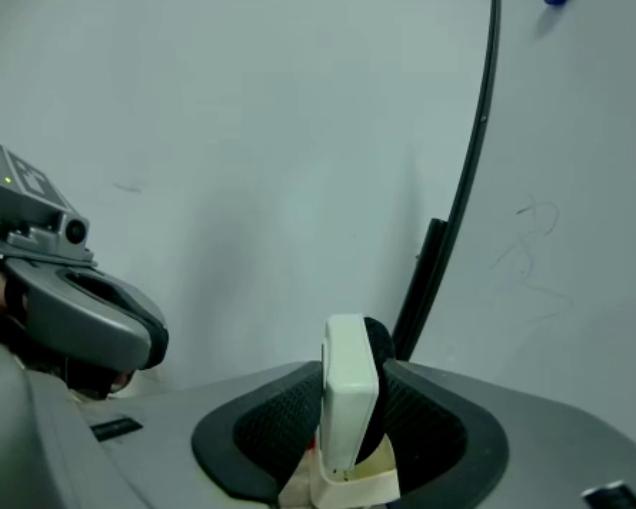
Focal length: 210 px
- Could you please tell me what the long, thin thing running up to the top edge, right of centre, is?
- A curved black strip or cable
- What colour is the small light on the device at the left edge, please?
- The small light is yellow-green.
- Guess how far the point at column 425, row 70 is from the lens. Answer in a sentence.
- The point at column 425, row 70 sits about 52.0 centimetres away.
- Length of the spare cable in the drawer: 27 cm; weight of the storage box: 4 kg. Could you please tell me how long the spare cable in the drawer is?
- The spare cable in the drawer is 27 cm long.
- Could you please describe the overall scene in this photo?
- A gripper with dark, textured pads is in the foreground, with a pale rectangular object between its jaws. Another grey device with a dark round lens is at the left. Behind them is a plain, light surface with a few faint marks and a curved black strip running up it.
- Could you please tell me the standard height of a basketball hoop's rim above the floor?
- 10 feet (about 3.05 m)
